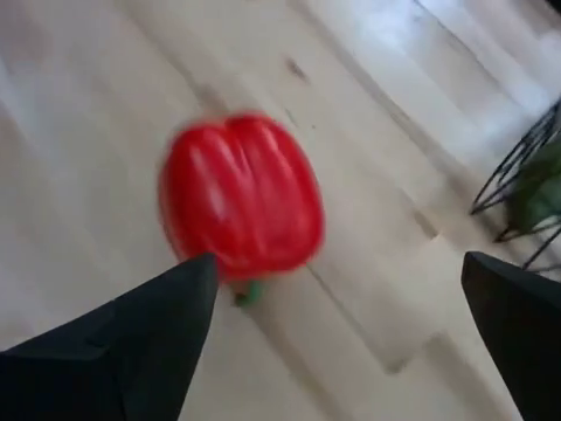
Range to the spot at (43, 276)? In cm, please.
21.0
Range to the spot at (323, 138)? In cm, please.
26.2
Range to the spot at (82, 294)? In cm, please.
20.9
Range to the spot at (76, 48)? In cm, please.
26.0
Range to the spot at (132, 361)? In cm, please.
6.7
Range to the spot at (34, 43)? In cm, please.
25.7
